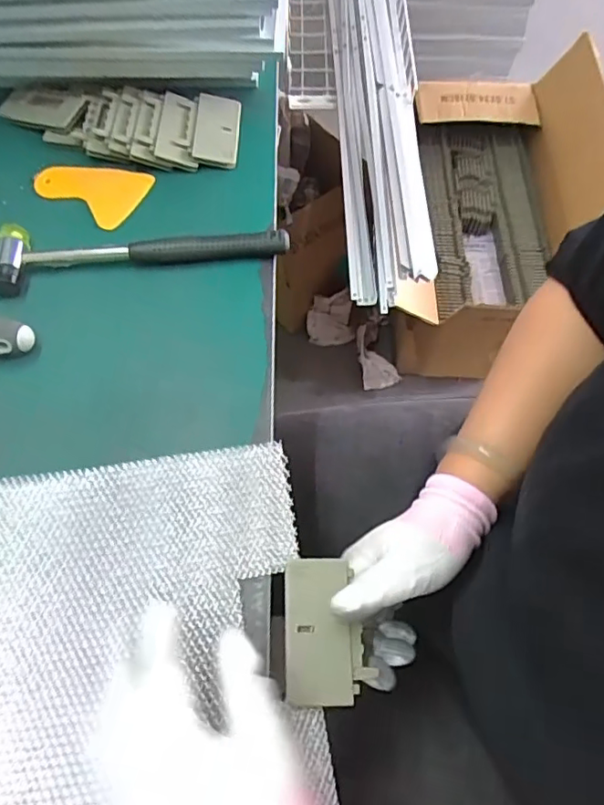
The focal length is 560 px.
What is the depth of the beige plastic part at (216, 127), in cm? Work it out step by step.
Edges: (221, 97), (212, 167)
Real size ≈ 6.8 cm
Size in the image = √((221 - 212)² + (167 - 97)²) = 71 px
Depth = focal length × real size / size in the image = 560 × 6.8 / 71 = 53.6 cm
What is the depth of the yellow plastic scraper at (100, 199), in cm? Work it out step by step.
Edges: (33, 177), (147, 196)
Real size ≈ 10.6 cm
Size in the image = √((147 - 33)² + (196 - 177)²) = 116 px
Depth = focal length × real size / size in the image = 560 × 10.6 / 116 = 51.2 cm
